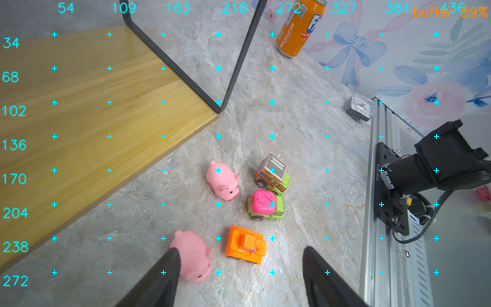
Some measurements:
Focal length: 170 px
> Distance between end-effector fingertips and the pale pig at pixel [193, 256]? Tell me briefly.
Close to 83 mm.
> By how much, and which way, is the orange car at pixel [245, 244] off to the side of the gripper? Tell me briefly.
6 mm right, roughly.
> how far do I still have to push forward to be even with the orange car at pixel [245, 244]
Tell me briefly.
Around 55 mm to go.
